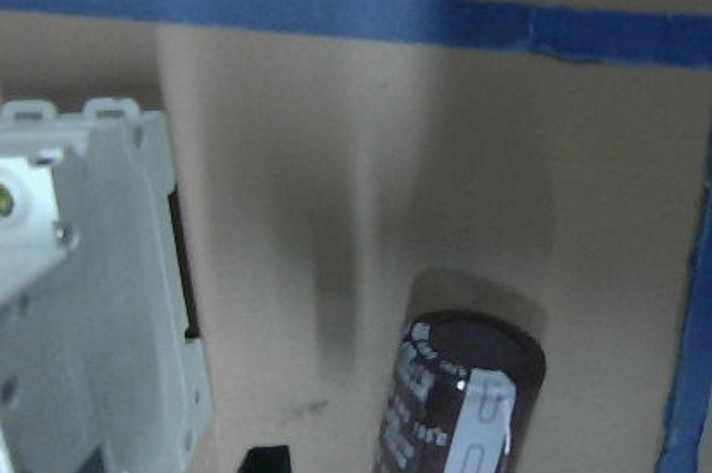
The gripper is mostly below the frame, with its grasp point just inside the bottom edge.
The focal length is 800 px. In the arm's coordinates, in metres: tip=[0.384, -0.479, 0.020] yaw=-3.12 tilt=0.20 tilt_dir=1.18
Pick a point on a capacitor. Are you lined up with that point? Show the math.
Capacitor: pixel (448, 447)
Spot straight below the gripper: (529, 460)
Gap right in the image ~ -0.016 m
Gap up in the image ~ 0.007 m
Image right, in the arm's axes = (cos(yaw), sin(yaw)) = (cos(-3.12), sin(-3.12)) = (-1.000, -0.022)
Image up, in the arm's axes = (-sin(yaw), cos(yaw)) = (0.022, -1.000)
Move = gap right * image right + gap up * image up = -0.016 * (-1.000, -0.022) + 0.007 * (0.022, -1.000) = (0.016, -0.007) m
New position = tip + move = (0.384, -0.479) + (0.016, -0.007) = (0.400, -0.486) m
Distance to move = sqrt(0.016**2 + (-0.007)**2) = 0.017 m
Lined up (within 0.02 m)? 0.017 < 0.02, so yes
